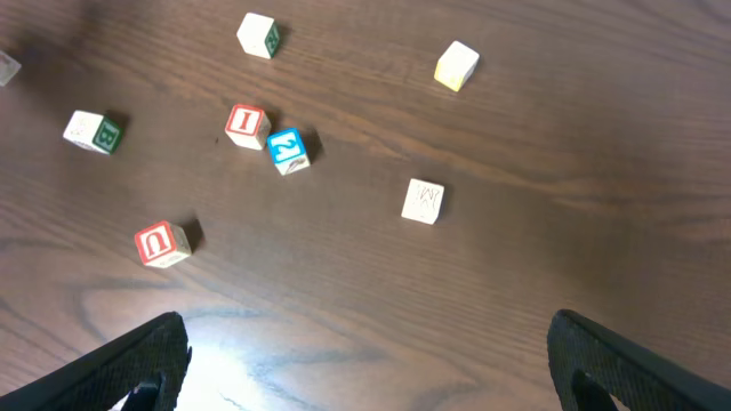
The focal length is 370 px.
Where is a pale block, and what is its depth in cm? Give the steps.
Position in the image: (423, 204)
Endpoints: (418, 221), (428, 182)
Apparent size = √((428 - 418)² + (221 - 182)²) = 40 px
Physical size ≈ 3.5 cm
Distance from the camera = focal length × physical size / apparent size = 370 × 3.5 / 40 = 32.4 cm
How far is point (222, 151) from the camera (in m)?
0.38
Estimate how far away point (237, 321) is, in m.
0.33
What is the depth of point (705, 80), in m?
0.38
